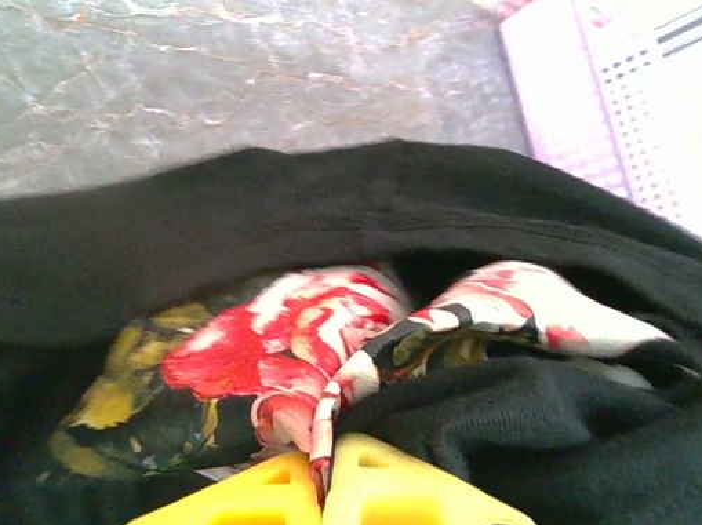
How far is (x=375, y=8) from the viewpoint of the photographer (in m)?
0.42

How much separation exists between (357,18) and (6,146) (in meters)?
0.28

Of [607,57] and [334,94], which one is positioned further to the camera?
[607,57]

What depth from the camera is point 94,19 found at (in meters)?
0.25

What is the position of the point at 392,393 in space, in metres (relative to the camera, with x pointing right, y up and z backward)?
(0.007, -0.023, -0.094)

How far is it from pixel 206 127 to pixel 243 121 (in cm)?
2.6

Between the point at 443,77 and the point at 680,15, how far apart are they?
0.40 m

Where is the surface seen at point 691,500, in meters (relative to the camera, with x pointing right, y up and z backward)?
(0.057, -0.040, -0.093)

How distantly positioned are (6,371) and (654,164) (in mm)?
724

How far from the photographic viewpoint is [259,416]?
0.11 meters

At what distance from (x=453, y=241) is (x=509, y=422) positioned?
69mm

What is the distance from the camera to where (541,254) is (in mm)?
144

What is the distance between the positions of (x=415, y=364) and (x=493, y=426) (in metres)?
0.02

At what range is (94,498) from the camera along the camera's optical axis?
0.570 feet

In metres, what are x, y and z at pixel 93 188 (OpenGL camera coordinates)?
(-0.110, 0.032, -0.225)

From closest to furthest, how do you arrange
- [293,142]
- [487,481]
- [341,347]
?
[487,481]
[341,347]
[293,142]

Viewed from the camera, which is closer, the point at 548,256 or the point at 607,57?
the point at 548,256

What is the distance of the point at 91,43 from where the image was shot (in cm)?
24.3

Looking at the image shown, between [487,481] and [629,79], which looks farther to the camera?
[629,79]

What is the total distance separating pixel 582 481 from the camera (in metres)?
0.09

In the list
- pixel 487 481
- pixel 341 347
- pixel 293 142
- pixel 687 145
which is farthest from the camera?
pixel 687 145

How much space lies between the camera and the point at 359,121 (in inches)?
14.52

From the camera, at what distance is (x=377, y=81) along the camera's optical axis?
39.5 centimetres
